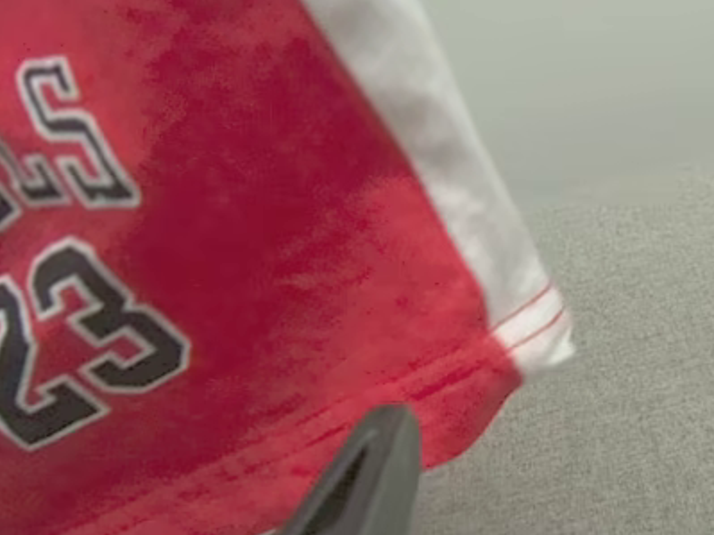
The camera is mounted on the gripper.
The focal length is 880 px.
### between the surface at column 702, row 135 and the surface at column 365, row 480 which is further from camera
The surface at column 702, row 135

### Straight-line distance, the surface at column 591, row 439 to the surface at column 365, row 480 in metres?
Roughly 0.194 m

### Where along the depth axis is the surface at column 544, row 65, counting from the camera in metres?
Roughly 0.755 m

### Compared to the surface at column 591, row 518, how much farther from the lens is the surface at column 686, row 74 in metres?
Roughly 0.492 m

